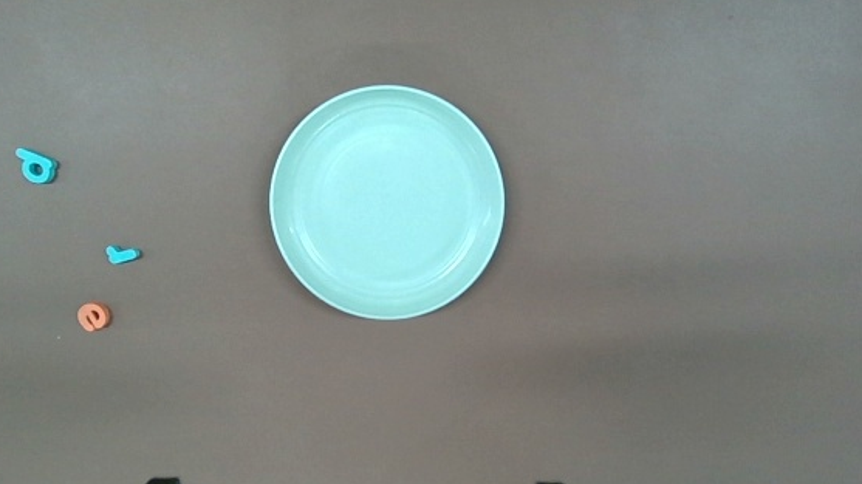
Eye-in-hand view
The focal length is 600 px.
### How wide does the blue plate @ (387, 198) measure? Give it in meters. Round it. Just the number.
0.20

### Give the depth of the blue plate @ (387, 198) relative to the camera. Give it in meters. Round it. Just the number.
0.53

